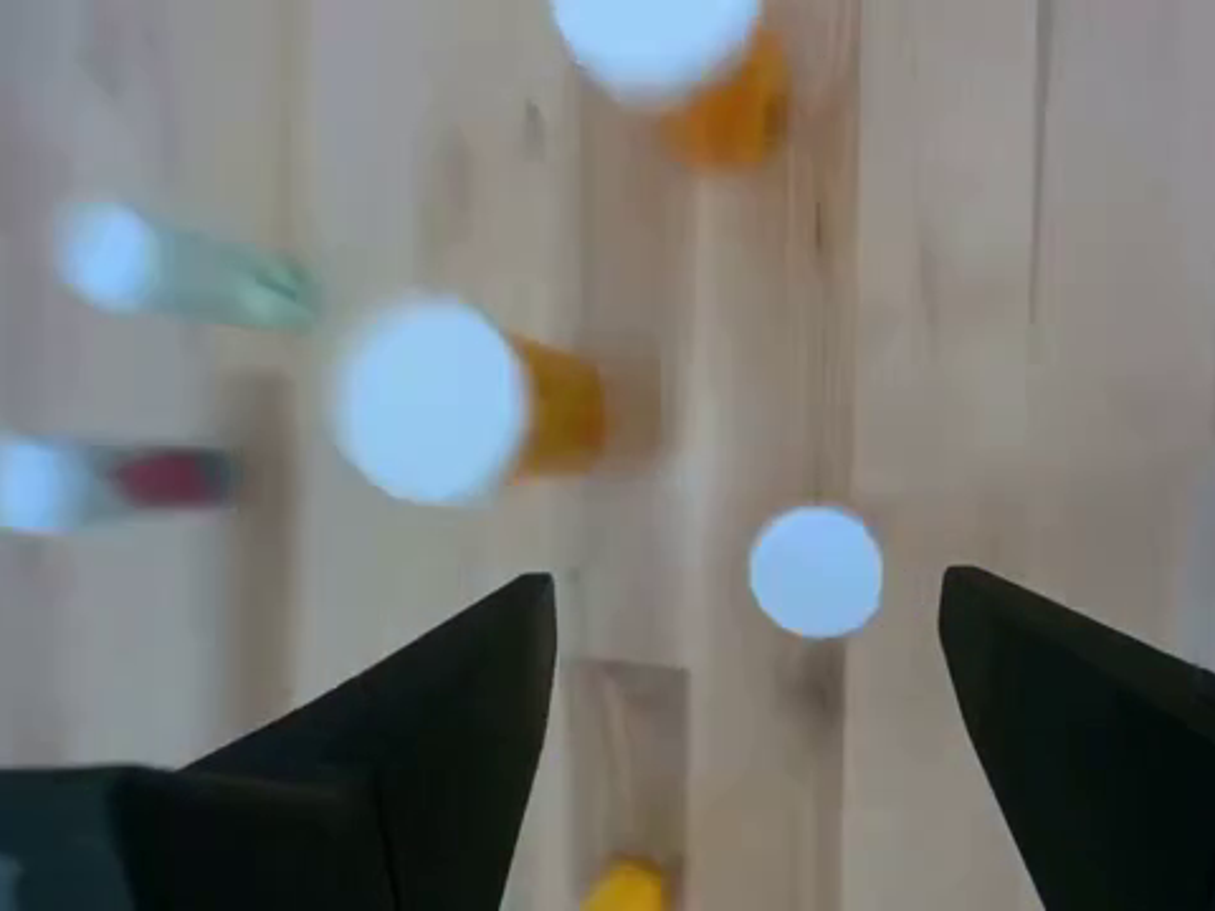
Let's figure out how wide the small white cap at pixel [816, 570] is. A grasp on the small white cap at pixel [816, 570] requires a jaw opening of about 1.0 inches.
